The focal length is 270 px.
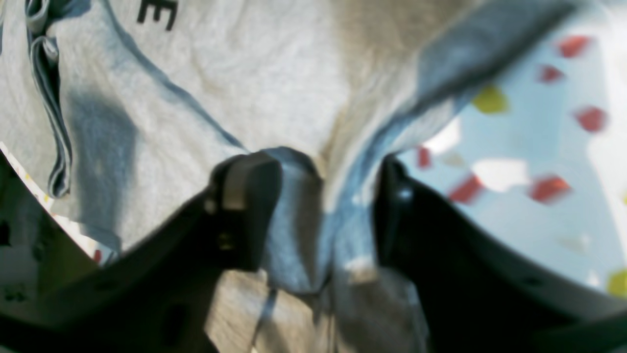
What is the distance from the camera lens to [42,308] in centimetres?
4.6

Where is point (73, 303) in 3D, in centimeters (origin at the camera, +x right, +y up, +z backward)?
(-4.3, -2.3, -4.8)

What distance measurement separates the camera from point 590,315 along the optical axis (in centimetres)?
4.3

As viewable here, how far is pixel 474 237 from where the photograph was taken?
6.5 centimetres

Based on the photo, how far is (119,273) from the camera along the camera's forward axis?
0.187 ft

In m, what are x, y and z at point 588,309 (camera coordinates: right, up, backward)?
(0.046, -0.022, -0.044)

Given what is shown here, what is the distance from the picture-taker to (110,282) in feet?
0.178

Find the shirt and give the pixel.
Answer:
[245,73]

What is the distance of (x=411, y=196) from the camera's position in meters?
0.081

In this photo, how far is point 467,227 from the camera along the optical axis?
0.223 ft

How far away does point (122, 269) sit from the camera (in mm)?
58
